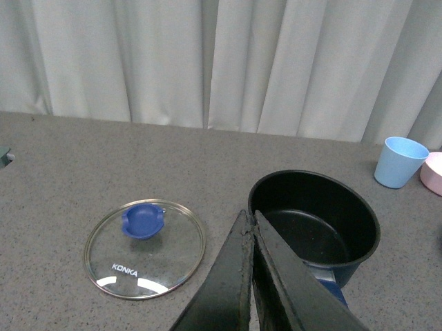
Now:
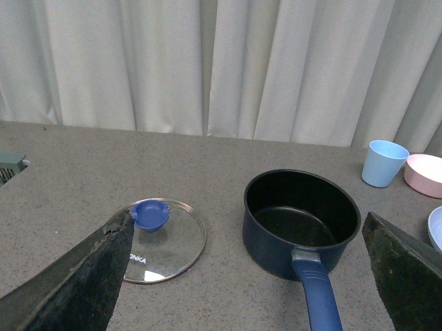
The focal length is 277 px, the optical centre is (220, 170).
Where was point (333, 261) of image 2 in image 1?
[347, 277]
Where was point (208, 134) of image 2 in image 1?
[208, 126]
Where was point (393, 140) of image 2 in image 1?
[408, 135]
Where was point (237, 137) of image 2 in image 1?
[239, 130]
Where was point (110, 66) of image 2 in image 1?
[103, 52]
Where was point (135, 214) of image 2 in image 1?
[126, 221]
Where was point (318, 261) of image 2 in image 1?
[333, 280]
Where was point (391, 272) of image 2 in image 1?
on the gripper
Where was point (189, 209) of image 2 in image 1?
[187, 212]
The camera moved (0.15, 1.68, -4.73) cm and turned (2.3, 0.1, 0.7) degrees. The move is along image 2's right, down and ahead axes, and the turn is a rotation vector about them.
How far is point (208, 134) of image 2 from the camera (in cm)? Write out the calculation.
In image 1: (208, 126)
Lens distortion: small
With the camera's turn undone = (208, 126) rotated by (-2.3, -0.1, -0.7) degrees = (207, 137)
Parallax in y = 137 - 134 = 3 px, too small to triangulate
Depth ~ 73.9 cm
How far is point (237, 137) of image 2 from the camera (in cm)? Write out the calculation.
In image 1: (239, 130)
Lens distortion: small
With the camera's turn undone = (239, 130) rotated by (-2.3, -0.1, -0.7) degrees = (238, 141)
Parallax in y = 141 - 137 = 4 px, too small to triangulate
Depth ~ 74.7 cm
